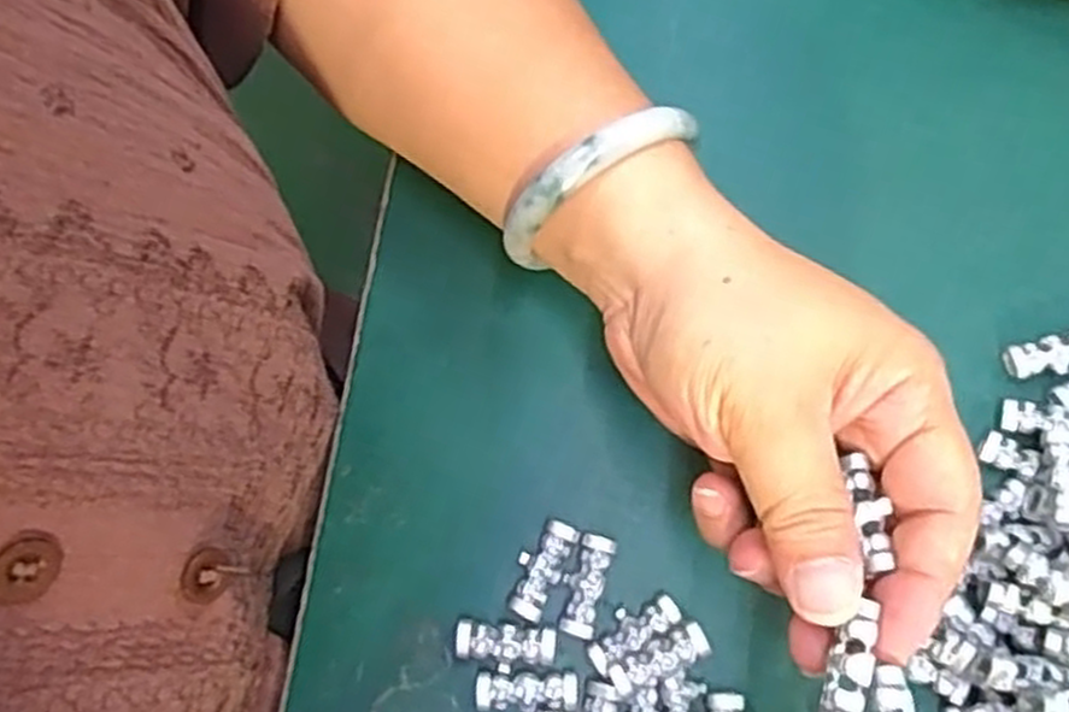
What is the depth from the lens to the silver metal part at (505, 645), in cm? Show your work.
Edge pixels: (453, 642), (556, 650)
Physical span across the line of sight: about 3.1 cm
Span in pixels = sqrt((556 - 453)^2 + (650 - 642)^2) = 103 px
Focal length: about 920 px
Depth = focal length * physical span / span in pixels = 920 * 3.1 / 103 = 27.7 cm
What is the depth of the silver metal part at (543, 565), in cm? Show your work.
Edge pixels: (569, 525), (513, 615)
Physical span across the line of sight: about 3.3 cm
Span in pixels = sqrt((569 - 513)^2 + (615 - 525)^2) = 106 px
Depth = focal length * physical span / span in pixels = 920 * 3.3 / 106 = 28.6 cm
